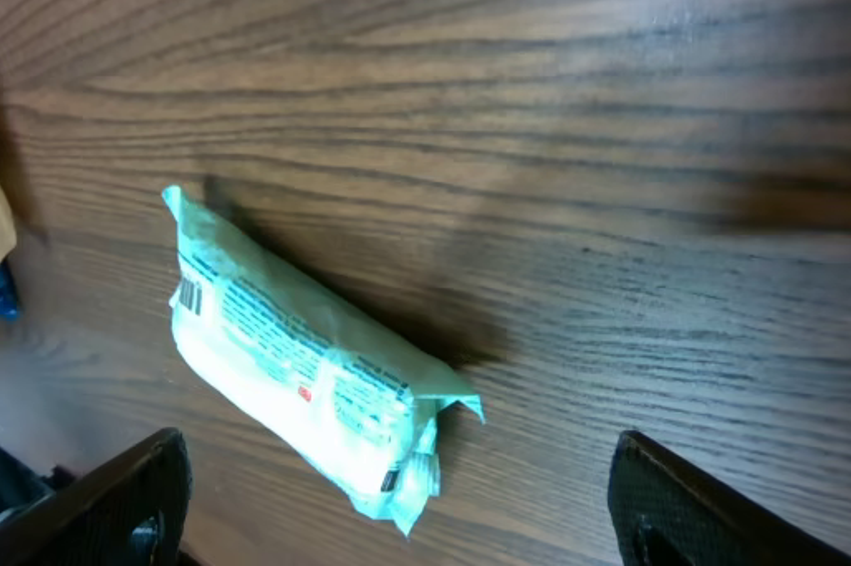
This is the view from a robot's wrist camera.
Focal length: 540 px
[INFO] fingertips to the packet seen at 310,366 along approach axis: 6 centimeters.
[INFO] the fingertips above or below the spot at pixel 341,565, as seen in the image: Above.
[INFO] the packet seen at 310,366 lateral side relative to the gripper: Left.
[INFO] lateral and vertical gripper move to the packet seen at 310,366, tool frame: 3 centimeters to the left, 2 centimeters down.
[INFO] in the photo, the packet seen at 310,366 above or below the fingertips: Above.
